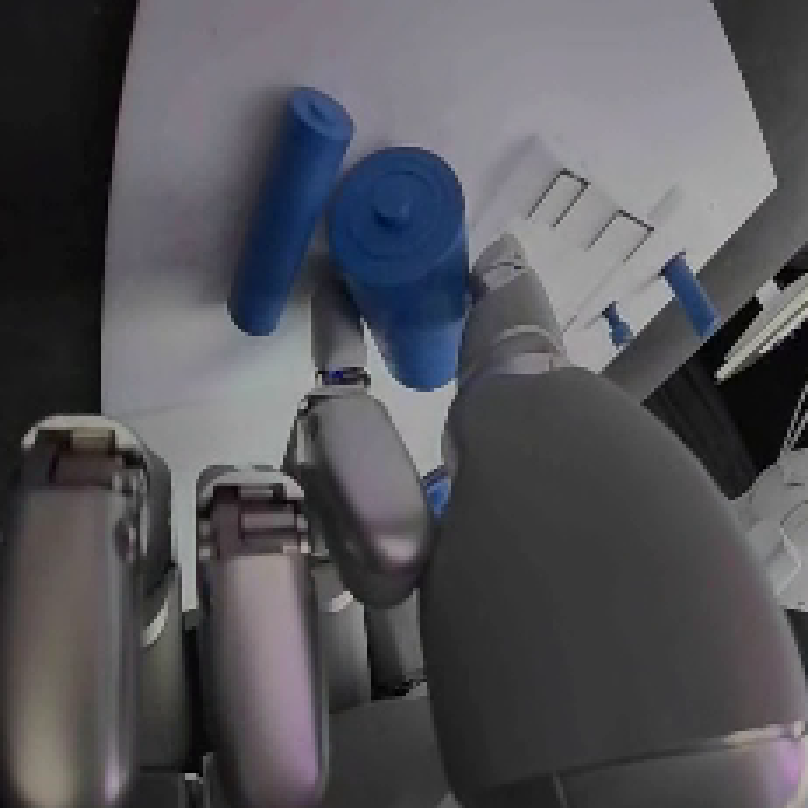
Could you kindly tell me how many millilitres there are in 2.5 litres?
2,500 millilitres
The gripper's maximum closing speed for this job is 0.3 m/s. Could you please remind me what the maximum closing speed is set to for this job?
0.3 m/s
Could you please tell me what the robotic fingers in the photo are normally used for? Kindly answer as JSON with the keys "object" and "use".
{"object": "robotic fingers", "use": "gripping and handling objects"}
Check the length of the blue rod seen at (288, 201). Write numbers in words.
forty-seven millimetres
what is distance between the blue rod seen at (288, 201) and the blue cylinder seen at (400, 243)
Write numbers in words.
twenty-six millimetres
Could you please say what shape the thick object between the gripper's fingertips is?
A cylinder with a small raised knob
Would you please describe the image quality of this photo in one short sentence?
The photo is rather soft and grainy, with dark areas around the edges.
